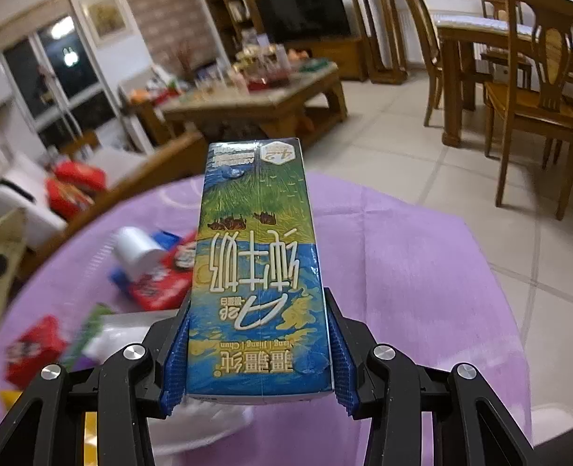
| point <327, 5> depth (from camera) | 247.2 cm |
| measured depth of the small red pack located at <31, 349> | 19.5 cm |
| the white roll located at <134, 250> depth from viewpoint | 24.0 cm |
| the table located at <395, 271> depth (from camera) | 21.7 cm |
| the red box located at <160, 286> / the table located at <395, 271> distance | 19.1 cm |
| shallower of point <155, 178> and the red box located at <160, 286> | the red box located at <160, 286> |
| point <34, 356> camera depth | 18.8 cm |
